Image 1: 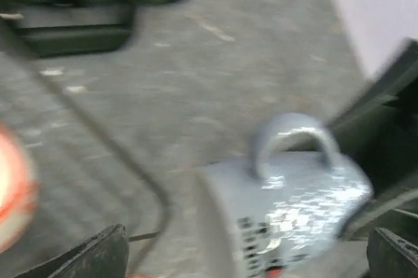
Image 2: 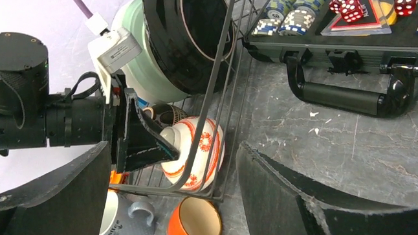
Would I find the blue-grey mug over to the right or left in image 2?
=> left
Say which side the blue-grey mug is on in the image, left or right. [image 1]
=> right
